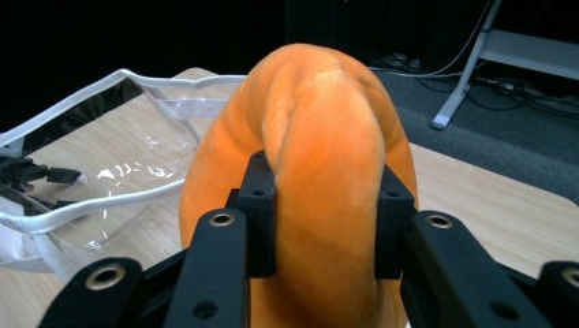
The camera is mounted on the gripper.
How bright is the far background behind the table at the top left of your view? Very dark, almost black
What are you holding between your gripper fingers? A soft orange plush item
Need depth of the spot at (540,111) from the camera. Use metres. 1.553 m
Which lies at the greater depth: the orange plush toy at (321,137) or the spot at (534,148)? the spot at (534,148)
Now find how far the orange plush toy at (321,137) is from the spot at (540,111). Use metres. 2.000 m
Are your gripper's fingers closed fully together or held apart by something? The fingers are held apart by the object between them.
